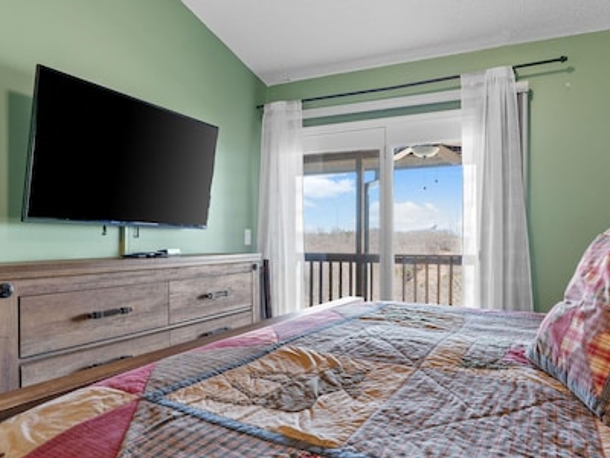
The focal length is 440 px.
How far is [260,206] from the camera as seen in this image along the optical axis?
12.7 feet

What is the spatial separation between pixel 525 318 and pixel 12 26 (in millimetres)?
2725

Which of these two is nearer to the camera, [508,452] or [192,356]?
[508,452]

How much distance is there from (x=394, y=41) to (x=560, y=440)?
10.2ft

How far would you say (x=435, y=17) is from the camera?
9.56 feet

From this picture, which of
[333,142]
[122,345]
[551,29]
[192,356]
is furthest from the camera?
[333,142]

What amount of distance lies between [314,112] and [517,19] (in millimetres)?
1656

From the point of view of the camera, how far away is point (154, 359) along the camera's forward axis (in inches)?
52.0

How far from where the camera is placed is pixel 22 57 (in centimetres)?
239

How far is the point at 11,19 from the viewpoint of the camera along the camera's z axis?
2344 millimetres

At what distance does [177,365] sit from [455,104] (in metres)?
2.85

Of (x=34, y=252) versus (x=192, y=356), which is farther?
(x=34, y=252)

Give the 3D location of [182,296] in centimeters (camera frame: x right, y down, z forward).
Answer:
(-66, 38, 251)

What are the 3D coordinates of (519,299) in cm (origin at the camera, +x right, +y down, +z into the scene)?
(143, 47, 279)

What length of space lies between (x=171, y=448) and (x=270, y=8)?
121 inches

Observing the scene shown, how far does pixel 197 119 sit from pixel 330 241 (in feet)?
4.66

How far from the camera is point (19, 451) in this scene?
703 millimetres

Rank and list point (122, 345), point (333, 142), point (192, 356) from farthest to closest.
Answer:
1. point (333, 142)
2. point (122, 345)
3. point (192, 356)

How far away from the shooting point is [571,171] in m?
2.78

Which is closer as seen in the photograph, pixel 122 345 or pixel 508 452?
pixel 508 452

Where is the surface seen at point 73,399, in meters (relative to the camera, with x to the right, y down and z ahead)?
(-0.42, 0.32, 0.87)

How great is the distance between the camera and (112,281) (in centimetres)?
212

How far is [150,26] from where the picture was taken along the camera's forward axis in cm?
303
